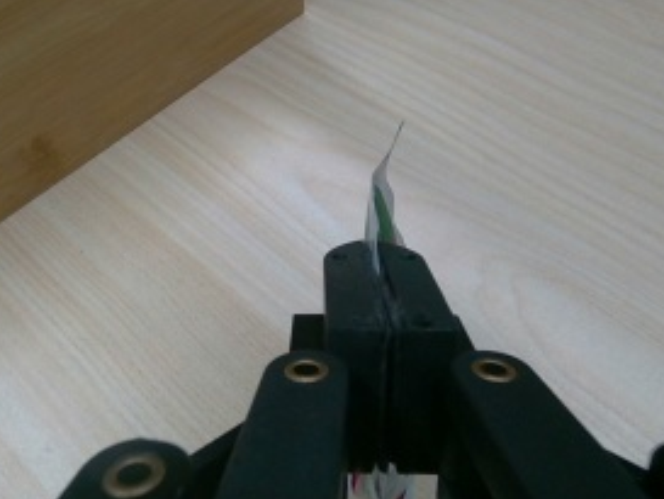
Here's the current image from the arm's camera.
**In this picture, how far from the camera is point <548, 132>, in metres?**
It's 0.226m away.

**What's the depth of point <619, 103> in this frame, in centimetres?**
Estimated at 23.5cm.

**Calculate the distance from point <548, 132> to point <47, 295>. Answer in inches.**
Just about 8.2in.

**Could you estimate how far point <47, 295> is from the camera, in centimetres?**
Its depth is about 18.4cm.

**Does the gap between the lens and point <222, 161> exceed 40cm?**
No

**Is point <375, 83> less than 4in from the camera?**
No

